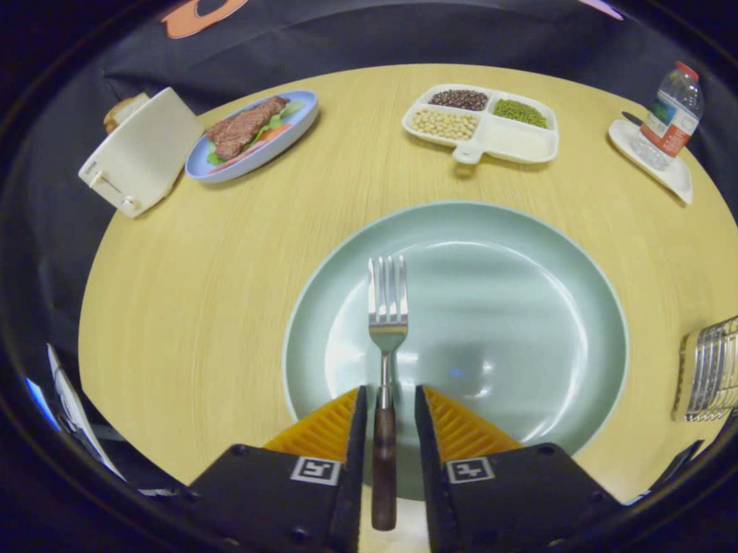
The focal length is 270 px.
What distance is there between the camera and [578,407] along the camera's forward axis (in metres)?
0.104

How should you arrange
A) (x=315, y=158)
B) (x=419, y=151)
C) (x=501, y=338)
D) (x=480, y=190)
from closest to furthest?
(x=501, y=338) → (x=480, y=190) → (x=419, y=151) → (x=315, y=158)

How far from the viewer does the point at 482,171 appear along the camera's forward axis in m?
0.206

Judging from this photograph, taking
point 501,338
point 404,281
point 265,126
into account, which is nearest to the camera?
point 501,338

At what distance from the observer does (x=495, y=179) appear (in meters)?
0.199

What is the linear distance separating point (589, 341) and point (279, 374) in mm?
205

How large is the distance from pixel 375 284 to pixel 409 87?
1.214ft

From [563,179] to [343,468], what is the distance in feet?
0.940

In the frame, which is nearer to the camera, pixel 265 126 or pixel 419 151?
pixel 419 151

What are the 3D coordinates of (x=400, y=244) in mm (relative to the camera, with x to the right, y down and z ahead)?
(20, -24, 174)

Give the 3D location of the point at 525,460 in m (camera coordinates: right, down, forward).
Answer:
(0.047, 0.068, 0.053)

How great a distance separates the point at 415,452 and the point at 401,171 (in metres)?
0.244

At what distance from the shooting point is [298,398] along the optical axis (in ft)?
0.434

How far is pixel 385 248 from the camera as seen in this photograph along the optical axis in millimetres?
173

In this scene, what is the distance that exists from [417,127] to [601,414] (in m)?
0.315

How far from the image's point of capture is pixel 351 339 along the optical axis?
159mm

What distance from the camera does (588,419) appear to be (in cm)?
9.3

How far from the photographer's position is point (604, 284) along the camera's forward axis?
0.118 metres

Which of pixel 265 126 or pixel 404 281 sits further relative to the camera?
pixel 265 126

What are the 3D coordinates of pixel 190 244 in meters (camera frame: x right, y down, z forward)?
(-0.190, -0.037, 0.236)

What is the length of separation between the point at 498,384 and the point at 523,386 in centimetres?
1.6

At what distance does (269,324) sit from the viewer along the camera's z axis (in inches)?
7.16

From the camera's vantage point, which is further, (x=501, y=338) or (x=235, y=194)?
(x=235, y=194)
